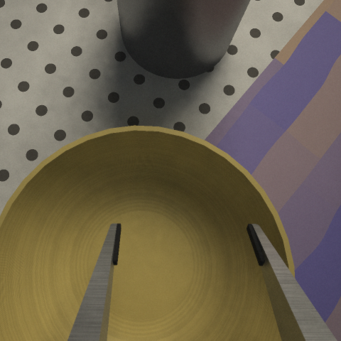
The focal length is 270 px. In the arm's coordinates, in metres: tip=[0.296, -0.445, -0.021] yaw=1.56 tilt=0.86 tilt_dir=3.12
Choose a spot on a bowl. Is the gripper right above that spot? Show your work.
Bowl: at (162, 244)
Going straight down, the gripper lands at: (175, 224)
Error right in the image ≈ -0.009 m
Error up in the image ≈ -0.013 m
Image right, in the arm's axes = (cos(yaw), sin(yaw)) = (cos(1.56), sin(1.56)) = (0.011, 1.000)
Image up, in the arm's axes = (-sin(yaw), cos(yaw)) = (-1.000, 0.011)
Move = error right × image right + error up × image up = -0.009 × (0.011, 1.000) + (-0.013) × (-1.000, 0.011) = (0.013, -0.009) m
New position = tip + move = (0.296, -0.445) + (0.013, -0.009) = (0.309, -0.454) m
Distance to move = √(0.013² + (-0.009)²) = 0.016 m
Lined up (within 0.02 m)? 0.016 < 0.02, so yes
